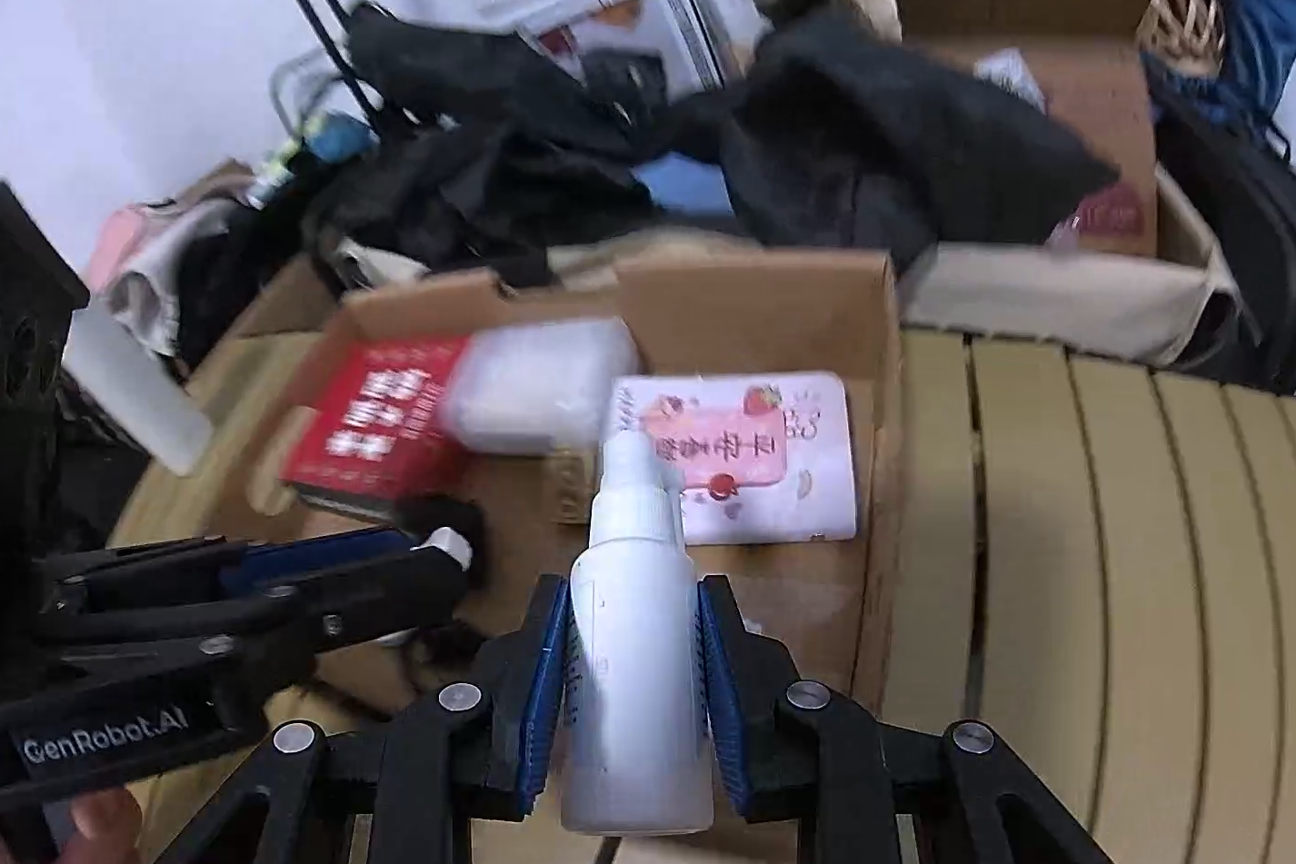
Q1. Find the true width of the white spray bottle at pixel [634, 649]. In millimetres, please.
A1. 25

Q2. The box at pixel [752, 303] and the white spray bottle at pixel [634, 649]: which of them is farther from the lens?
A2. box

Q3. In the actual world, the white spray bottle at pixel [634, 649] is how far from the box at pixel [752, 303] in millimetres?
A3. 170

